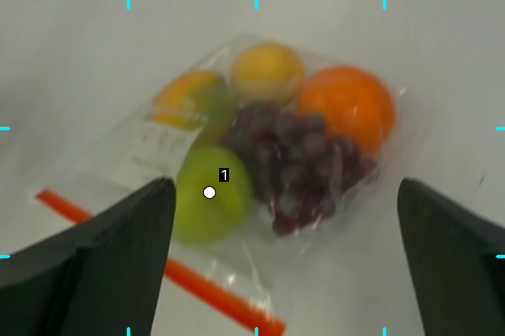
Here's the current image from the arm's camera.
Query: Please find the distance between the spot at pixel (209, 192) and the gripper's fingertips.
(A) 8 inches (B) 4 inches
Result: A
